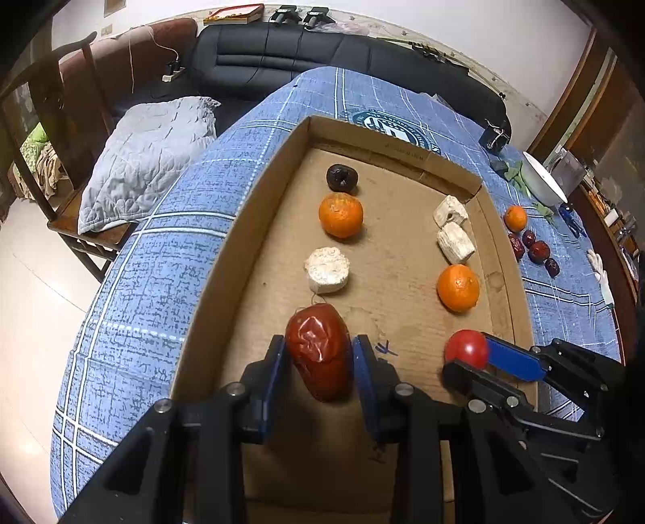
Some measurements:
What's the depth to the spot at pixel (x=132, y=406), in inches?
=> 3.4 inches
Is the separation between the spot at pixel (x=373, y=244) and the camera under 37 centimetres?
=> Yes
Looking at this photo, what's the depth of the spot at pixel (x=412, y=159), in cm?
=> 21.4 centimetres
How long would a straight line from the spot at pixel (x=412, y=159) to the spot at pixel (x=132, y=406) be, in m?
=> 0.292 metres
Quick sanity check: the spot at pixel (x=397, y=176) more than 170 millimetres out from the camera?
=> Yes
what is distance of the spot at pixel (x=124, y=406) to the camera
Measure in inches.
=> 3.3 inches
